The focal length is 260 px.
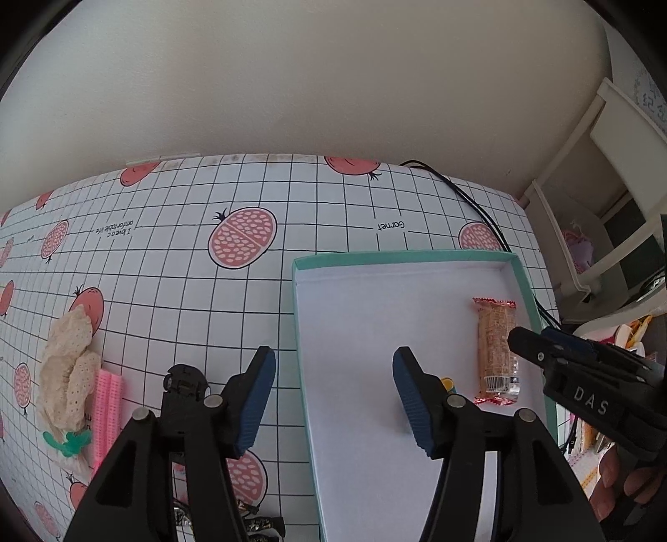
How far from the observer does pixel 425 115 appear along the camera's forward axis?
0.285 metres

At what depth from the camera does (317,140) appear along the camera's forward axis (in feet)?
1.094

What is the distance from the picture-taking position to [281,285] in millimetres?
210

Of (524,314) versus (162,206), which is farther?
(162,206)

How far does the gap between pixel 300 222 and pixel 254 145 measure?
0.203 m

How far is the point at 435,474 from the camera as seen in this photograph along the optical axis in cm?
15.4

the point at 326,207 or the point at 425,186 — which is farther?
the point at 425,186

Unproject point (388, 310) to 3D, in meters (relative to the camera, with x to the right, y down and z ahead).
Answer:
(0.046, 0.019, 0.206)

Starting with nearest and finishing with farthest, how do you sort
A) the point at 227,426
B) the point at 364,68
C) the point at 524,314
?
1. the point at 227,426
2. the point at 524,314
3. the point at 364,68

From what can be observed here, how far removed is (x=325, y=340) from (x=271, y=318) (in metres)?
0.046

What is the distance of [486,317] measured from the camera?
200mm

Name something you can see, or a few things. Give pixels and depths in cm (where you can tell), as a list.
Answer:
- green clip (69,440)
- grid-and-pomegranate table (175,267): 20.4 cm
- cream lacy cloth (67,367)

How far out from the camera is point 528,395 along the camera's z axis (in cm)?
18.7

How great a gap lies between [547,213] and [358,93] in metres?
0.355

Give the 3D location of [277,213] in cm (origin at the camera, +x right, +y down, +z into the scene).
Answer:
(-5.3, -7.2, 23.9)

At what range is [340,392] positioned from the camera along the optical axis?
178 mm

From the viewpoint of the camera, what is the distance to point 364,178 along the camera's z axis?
0.271m

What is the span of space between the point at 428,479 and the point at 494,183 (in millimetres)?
466
